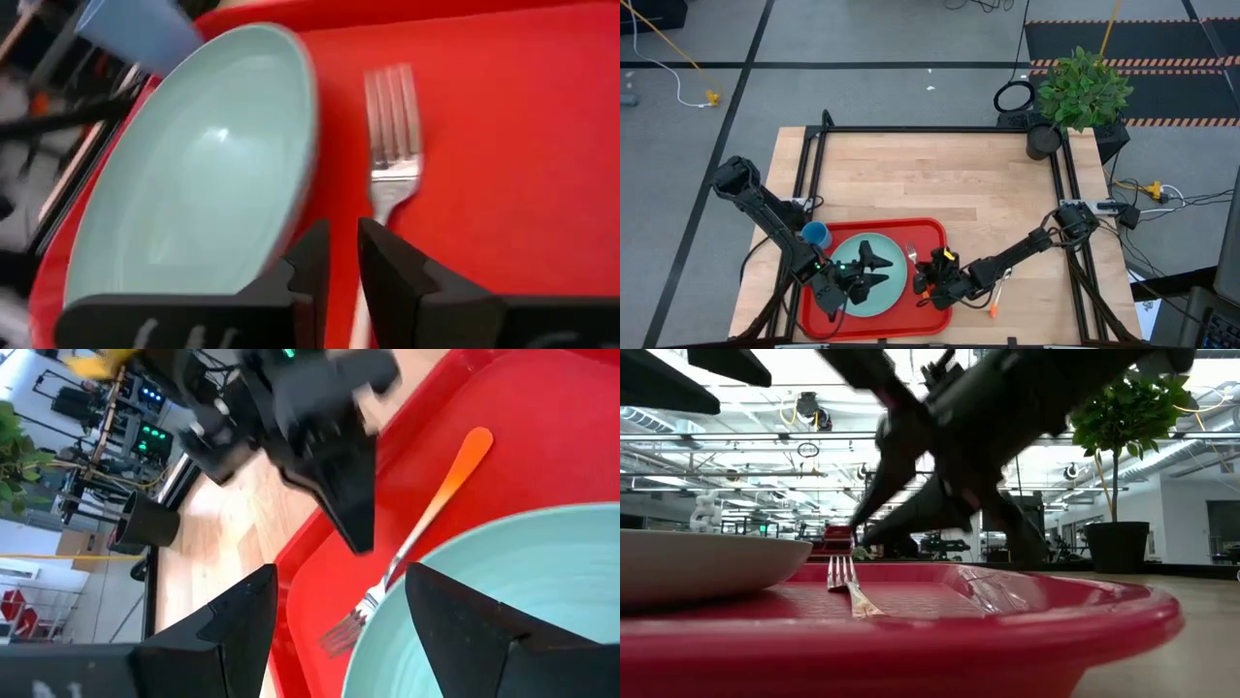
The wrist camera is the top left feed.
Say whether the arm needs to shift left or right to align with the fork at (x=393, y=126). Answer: Right
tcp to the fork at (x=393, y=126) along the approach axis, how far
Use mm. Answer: 60 mm
